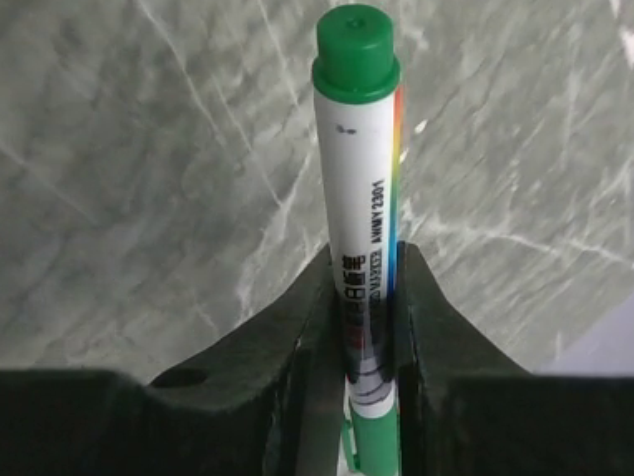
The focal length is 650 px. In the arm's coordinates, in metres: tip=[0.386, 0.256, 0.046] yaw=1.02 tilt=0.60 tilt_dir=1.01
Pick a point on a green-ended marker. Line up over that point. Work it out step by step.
Green-ended marker: pixel (356, 65)
Going straight down, the gripper lands at: (299, 164)
Gap right in the image ≈ -0.012 m (measured in the arm's xy plane; from this camera angle, the point appears right of the landing spot)
Gap up in the image ≈ 0.077 m
Image right, in the arm's axes = (cos(yaw), sin(yaw)) = (cos(1.02), sin(1.02)) = (0.523, 0.852)
Image up, in the arm's axes = (-sin(yaw), cos(yaw)) = (-0.852, 0.523)
Move = gap right × image right + gap up × image up = -0.012 × (0.523, 0.852) + 0.077 × (-0.852, 0.523) = (-0.072, 0.030) m
New position = tip + move = (0.386, 0.256) + (-0.072, 0.030) = (0.314, 0.286) m
Distance to move = √((-0.072)² + 0.030²) = 0.078 m
Lined up before moving (within 0.02 m)? 0.078 ≥ 0.02, so no
